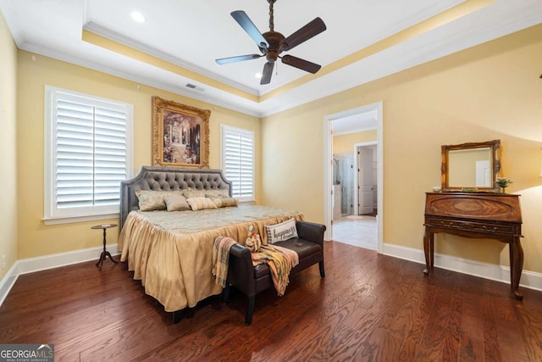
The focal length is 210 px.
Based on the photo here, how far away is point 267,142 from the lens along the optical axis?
17.7 feet

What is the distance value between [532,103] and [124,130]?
5388mm

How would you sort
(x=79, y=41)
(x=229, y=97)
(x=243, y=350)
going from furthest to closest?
(x=229, y=97) → (x=79, y=41) → (x=243, y=350)

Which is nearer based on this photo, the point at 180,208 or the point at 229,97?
the point at 180,208

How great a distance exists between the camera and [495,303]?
2.05m

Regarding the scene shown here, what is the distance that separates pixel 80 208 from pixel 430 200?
4792mm

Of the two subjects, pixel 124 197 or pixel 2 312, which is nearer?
pixel 2 312

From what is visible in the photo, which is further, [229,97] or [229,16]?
[229,97]

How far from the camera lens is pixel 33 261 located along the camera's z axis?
2732 millimetres

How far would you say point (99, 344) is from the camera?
60.7 inches

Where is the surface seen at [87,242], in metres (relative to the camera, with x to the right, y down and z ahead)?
(-2.72, 0.91, 3.13)

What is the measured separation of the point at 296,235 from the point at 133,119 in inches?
129

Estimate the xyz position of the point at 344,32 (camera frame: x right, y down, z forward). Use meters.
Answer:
(0.97, -1.97, 2.80)

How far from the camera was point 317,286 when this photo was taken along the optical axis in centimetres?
241

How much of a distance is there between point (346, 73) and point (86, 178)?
14.1ft

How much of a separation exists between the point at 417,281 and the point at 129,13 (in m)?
4.62

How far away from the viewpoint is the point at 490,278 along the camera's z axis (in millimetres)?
2529

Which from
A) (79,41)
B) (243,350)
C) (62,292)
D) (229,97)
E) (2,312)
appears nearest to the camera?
(243,350)

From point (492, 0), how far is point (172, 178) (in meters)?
4.75

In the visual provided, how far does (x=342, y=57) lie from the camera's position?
3.27m

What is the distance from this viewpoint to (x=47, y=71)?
2.84m

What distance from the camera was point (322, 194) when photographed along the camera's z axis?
14.0ft

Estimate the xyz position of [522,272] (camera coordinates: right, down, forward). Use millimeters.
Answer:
(2800, 1020, 2352)
